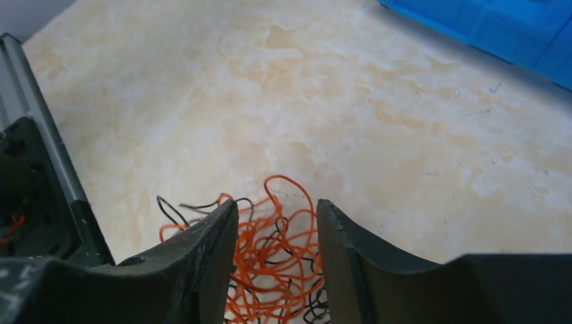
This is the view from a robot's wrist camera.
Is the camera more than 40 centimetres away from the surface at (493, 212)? No.
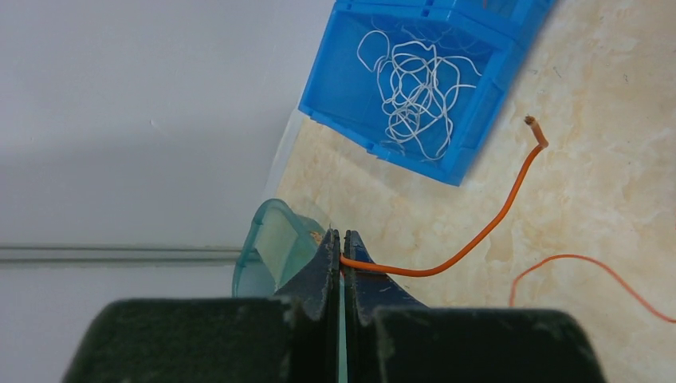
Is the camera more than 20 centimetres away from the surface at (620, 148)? Yes.
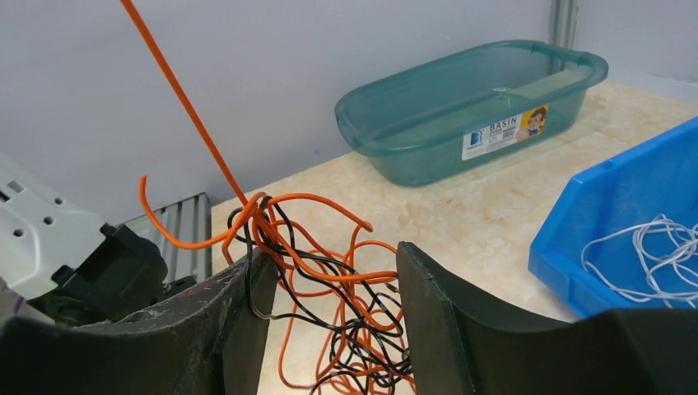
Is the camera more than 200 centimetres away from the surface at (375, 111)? No.
